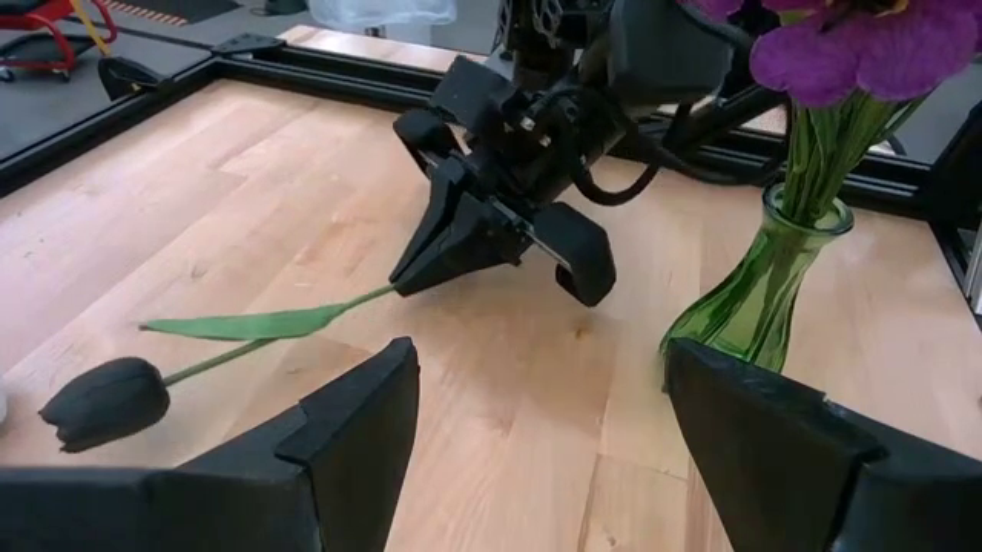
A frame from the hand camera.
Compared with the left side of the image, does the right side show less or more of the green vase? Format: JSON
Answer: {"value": "more"}
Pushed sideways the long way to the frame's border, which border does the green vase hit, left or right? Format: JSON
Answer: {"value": "left"}
